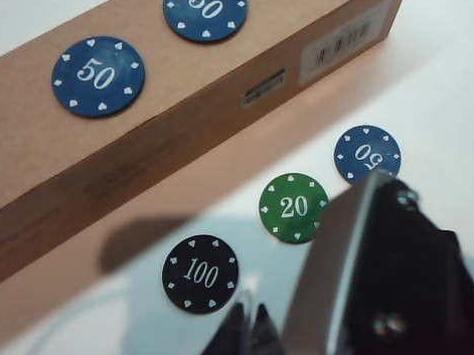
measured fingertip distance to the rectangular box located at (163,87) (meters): 0.132
